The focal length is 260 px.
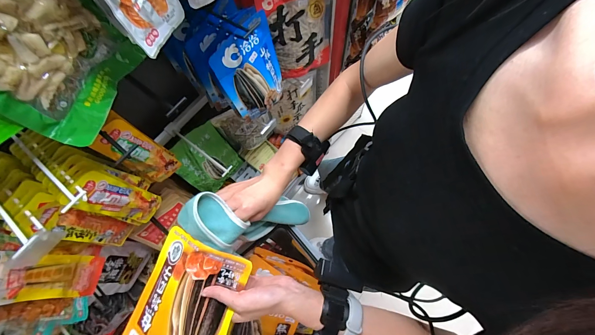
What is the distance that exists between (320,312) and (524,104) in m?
0.307

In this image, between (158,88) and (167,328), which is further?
(158,88)

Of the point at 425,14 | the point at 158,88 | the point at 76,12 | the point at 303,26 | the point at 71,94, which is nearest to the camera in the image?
the point at 425,14

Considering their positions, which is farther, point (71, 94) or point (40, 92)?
point (71, 94)

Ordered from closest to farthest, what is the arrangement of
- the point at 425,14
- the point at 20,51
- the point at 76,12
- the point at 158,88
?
the point at 425,14 → the point at 20,51 → the point at 76,12 → the point at 158,88

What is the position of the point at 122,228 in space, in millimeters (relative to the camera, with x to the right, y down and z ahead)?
(-394, 137, 592)

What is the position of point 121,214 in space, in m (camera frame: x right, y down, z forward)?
(-0.364, 0.097, 0.546)

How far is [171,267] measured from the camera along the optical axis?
1.247ft

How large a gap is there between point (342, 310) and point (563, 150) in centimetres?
29.1

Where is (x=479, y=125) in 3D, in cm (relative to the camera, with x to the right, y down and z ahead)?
(13.6, -3.1, 19.6)

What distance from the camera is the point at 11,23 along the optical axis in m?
0.282

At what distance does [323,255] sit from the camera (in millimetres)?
1216

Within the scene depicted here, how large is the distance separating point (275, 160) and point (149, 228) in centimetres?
52.7

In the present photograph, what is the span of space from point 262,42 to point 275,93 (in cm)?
12.4

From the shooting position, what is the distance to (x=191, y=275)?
356 mm

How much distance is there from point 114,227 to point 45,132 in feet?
0.935

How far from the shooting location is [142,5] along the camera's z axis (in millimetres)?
318

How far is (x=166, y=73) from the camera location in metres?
0.763

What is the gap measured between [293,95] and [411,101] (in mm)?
654

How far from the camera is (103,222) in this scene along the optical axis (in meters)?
0.542

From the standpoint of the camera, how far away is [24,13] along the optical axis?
28.8 cm

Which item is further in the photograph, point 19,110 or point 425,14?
point 19,110

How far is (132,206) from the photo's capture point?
55.6 cm
